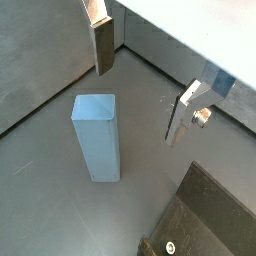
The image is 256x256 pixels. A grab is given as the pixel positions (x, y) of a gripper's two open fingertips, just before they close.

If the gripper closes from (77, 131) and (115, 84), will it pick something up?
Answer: No

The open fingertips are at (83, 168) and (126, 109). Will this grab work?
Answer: Yes

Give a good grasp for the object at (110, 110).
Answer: [[68, 142], [126, 119]]

